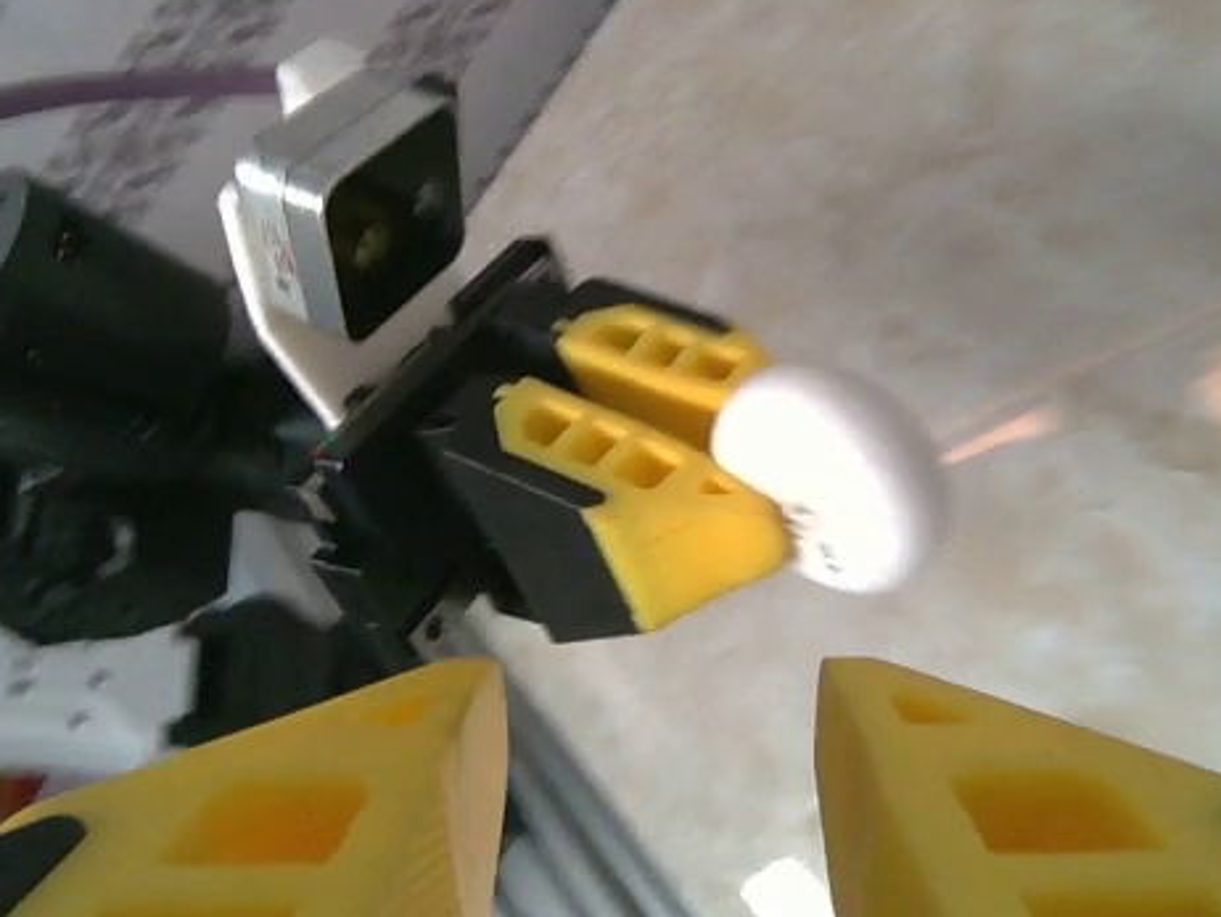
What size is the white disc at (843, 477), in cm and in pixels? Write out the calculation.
True span ≈ 4.6 cm
Edge pixels: (765, 370), (912, 570)
Span in pixels = √((912 - 765)² + (570 - 370)²) = 248 px
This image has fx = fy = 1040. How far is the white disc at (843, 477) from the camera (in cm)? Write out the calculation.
Depth = focal length · true span / span in pixels = 1040 · 4.6 / 248 = 19.3 cm
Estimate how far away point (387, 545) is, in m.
0.23
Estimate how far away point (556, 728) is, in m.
0.53
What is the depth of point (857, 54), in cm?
59.8
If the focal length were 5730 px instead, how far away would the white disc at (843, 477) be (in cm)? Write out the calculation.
Depth = focal length · true span / span in pixels = 5730 · 4.6 / 248 = 106.3 cm
